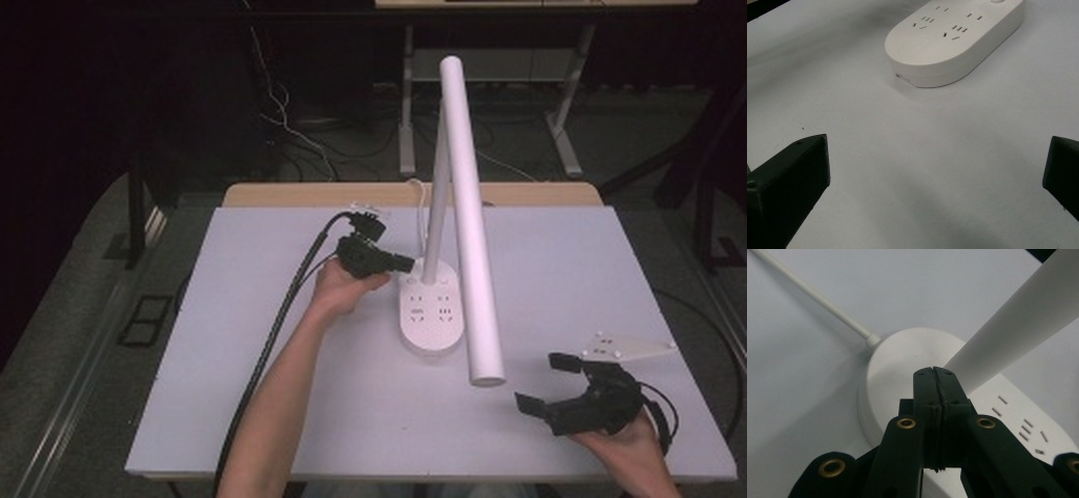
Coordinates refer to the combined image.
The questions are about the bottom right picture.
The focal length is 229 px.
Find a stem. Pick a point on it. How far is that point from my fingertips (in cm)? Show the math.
Where the fingertips would meet: at (930, 387), depth ≈ 11.4 cm
Stem: at (1035, 313), depth ≈ 7.9 cm
Forward = object depth - fingertip depth = 7.9 - 11.4 = -3.5 cm
Right of the fingertips ≈ 3.4 cm
Down from the fingertips ≈ -2.8 cm
Total distance = √(forward² + right² + down²) = √((-3.5)² + 3.4² + (-2.8)²) = 5.6 cm
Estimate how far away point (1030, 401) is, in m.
0.170
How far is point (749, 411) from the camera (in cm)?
12.4
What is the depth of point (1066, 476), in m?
0.054
